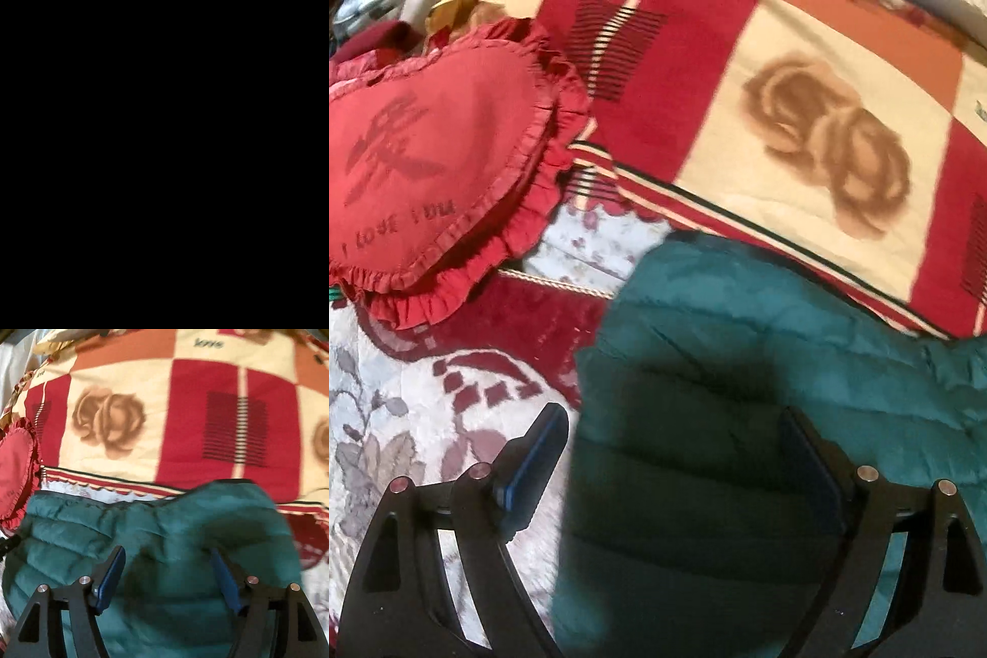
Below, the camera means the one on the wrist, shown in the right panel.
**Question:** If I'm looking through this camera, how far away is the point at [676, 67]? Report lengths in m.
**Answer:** 0.228 metres

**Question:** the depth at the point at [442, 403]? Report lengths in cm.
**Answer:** 22.2 centimetres

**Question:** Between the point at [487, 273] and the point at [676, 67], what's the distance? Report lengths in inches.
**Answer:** 11.4 inches

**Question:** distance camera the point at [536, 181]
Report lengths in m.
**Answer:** 0.276 metres

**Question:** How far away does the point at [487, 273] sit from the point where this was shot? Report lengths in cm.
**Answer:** 29.8 centimetres

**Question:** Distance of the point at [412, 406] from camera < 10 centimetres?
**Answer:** no

